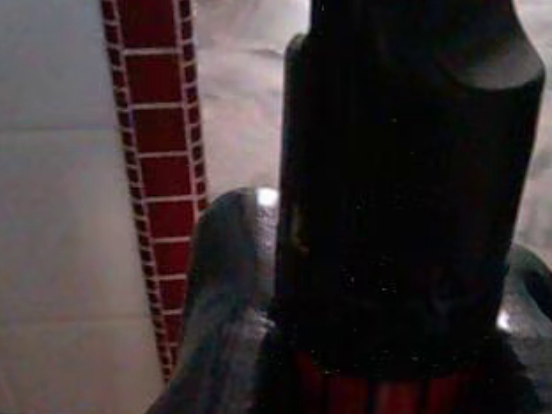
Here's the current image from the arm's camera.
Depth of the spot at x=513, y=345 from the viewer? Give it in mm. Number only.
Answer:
66
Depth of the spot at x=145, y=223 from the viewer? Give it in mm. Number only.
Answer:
692
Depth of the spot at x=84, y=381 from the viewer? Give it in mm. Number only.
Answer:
837
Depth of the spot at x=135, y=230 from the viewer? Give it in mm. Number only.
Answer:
705
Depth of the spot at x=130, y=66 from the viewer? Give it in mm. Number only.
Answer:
602
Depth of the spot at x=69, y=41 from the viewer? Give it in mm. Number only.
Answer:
591
